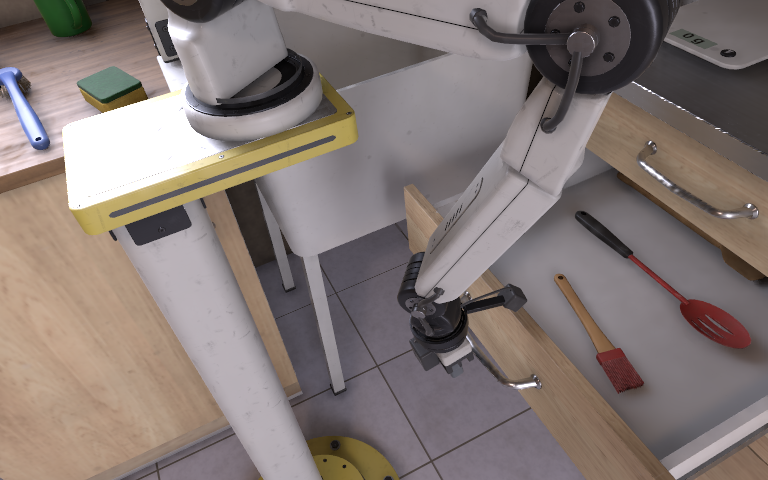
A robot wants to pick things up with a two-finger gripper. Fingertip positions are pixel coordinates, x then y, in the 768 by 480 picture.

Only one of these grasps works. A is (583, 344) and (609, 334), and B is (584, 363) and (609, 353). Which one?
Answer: A

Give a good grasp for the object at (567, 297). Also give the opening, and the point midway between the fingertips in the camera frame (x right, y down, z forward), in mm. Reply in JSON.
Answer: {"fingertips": [[577, 332], [602, 325]], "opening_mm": 39, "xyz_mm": [294, 127, 791]}

